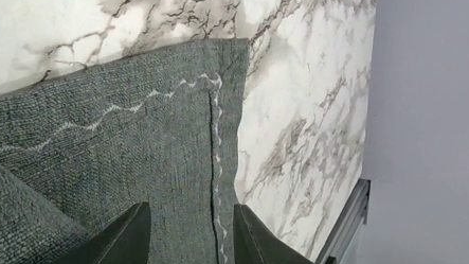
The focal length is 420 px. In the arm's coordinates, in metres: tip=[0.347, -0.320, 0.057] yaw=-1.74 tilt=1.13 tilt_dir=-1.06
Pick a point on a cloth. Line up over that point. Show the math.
Cloth: pixel (5, 182)
Spot straight below the gripper: (110, 194)
Offset right in the image ≈ -0.051 m
Offset up in the image ≈ 0.022 m
Image right, in the arm's axes = (cos(yaw), sin(yaw)) = (cos(-1.74), sin(-1.74)) = (-0.168, -0.986)
Image up, in the arm's axes = (-sin(yaw), cos(yaw)) = (0.986, -0.168)
Move = offset right × image right + offset up × image up = -0.051 × (-0.168, -0.986) + 0.022 × (0.986, -0.168) = (0.030, 0.047) m
Target = tip + move = (0.347, -0.320) + (0.030, 0.047) = (0.377, -0.273) m
Length of the move = √(0.030² + 0.047²) = 0.056 m
Already lined up (within 0.02 m)? 0.056 ≥ 0.02, so no
